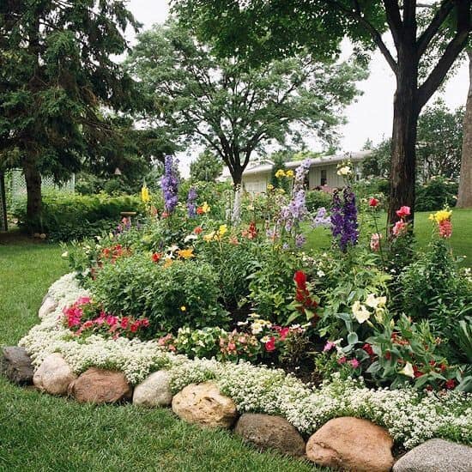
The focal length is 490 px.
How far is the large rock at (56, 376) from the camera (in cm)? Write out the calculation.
Opposite edges: (61, 355), (38, 388)
Actual span ≈ 27.0 cm
Apparent span = √((61 - 38)² + (388 - 355)²) = 40 px
Distance from the camera = focal length × actual span / apparent span = 490 × 27.0 / 40 = 330.8 cm
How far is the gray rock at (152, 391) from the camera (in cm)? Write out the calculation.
Opposite edges: (132, 394), (172, 394)
Actual span ≈ 24.0 cm
Apparent span = 172 - 132 = 40 px
Distance from the camera = focal length × actual span / apparent span = 490 × 24.0 / 40 = 294.0 cm
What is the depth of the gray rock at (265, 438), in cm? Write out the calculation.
Opposite edges: (235, 424), (305, 443)
Actual span ≈ 37.0 cm
Apparent span = √((305 - 235)² + (443 - 424)²) = 73 px
Distance from the camera = focal length × actual span / apparent span = 490 × 37.0 / 73 = 248.4 cm
